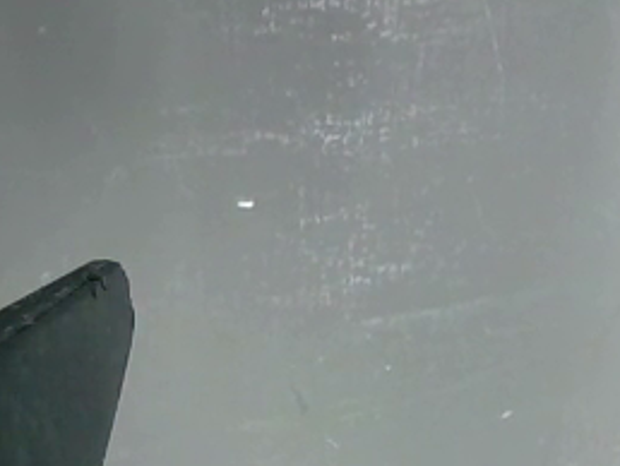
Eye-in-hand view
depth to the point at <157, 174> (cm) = 23
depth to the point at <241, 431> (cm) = 27
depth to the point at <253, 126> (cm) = 24
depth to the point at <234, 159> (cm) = 24
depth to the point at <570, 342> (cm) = 30
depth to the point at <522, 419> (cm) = 31
